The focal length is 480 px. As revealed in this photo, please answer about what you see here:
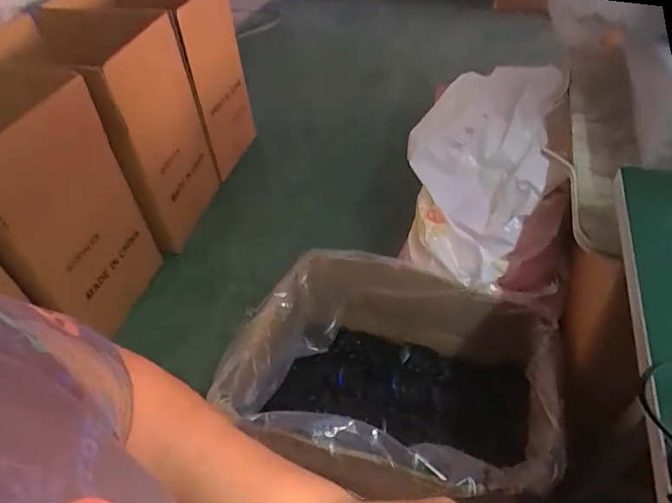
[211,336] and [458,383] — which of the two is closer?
[458,383]

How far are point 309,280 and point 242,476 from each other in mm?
708

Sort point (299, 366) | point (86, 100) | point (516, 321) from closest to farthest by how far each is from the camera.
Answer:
point (516, 321), point (299, 366), point (86, 100)

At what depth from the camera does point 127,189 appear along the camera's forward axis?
54.47 inches

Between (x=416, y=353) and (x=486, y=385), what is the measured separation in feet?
0.526

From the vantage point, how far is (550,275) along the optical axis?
3.116ft

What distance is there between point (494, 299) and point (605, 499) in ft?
1.668

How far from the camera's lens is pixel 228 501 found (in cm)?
28.8

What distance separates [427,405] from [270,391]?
313 mm

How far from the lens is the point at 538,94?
0.963 m

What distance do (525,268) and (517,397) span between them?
0.246 meters

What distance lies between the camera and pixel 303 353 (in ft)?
3.169

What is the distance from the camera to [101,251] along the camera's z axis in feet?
4.868

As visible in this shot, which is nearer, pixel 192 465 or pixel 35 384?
pixel 35 384

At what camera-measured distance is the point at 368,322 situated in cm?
108.7

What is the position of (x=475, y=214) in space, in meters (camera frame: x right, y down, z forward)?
(0.287, -0.076, 0.992)

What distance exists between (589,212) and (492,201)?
0.309m

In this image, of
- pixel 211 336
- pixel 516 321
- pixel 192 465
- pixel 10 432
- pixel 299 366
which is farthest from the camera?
pixel 211 336

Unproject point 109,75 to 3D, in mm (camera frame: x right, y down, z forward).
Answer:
(-741, -577, 1575)

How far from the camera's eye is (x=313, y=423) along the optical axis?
706mm

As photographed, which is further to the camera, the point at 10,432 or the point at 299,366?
the point at 299,366

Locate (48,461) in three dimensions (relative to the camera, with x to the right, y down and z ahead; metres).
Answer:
(-0.101, 0.073, 0.169)

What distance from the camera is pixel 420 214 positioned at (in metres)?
1.008
